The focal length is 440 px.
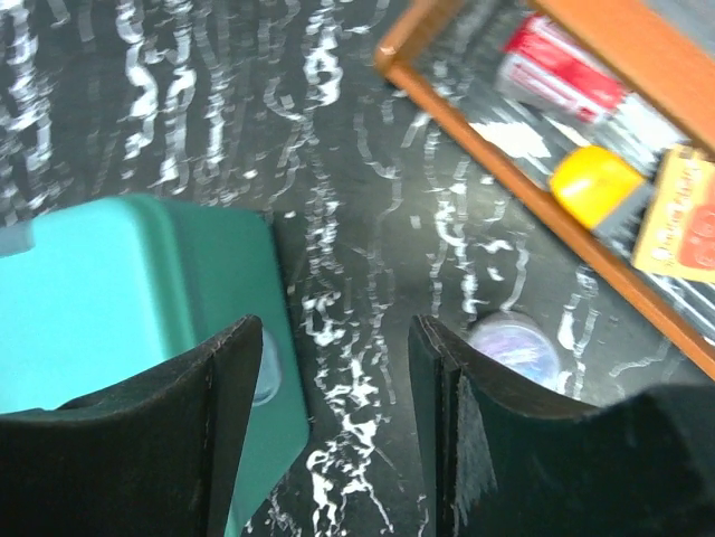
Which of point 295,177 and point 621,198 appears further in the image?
point 295,177

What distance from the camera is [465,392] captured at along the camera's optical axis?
0.267 feet

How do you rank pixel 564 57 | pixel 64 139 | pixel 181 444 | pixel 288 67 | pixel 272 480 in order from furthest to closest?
pixel 64 139 → pixel 288 67 → pixel 272 480 → pixel 564 57 → pixel 181 444

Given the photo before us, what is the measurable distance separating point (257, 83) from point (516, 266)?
0.25 m

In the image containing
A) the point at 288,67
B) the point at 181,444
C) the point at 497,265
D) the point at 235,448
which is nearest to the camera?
the point at 181,444

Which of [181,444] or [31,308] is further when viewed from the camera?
[31,308]

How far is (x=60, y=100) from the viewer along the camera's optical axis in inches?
16.02

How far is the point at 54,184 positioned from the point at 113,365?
288 mm

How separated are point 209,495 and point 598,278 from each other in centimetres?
28.9

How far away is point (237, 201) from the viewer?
1.205ft

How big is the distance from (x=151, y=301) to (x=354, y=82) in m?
0.22

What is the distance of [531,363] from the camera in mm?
269

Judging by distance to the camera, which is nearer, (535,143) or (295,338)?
(535,143)

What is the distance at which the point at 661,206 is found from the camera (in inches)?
10.58

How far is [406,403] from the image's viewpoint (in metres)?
0.35

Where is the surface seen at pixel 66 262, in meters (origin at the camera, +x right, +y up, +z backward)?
(-0.152, 0.005, -0.226)

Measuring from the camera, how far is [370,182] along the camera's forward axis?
1.102 feet

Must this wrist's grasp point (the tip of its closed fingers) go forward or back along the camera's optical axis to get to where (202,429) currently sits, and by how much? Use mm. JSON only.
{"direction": "back", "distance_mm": 59}

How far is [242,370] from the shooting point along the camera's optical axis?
12.3 centimetres

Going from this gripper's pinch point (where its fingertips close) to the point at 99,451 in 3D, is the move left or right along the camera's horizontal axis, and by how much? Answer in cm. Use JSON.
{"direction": "left", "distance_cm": 2.4}

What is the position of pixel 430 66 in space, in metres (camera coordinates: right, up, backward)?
(0.052, 0.148, -0.314)

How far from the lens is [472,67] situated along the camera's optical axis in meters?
0.31

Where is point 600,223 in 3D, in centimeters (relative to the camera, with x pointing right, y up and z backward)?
(15.2, 3.1, -27.4)

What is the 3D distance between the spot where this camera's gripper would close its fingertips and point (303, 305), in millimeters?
215

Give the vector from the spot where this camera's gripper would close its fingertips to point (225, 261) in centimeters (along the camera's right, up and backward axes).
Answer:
(-7.7, 2.4, -13.3)

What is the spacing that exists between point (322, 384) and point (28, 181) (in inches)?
13.84

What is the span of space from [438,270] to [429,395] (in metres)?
0.23
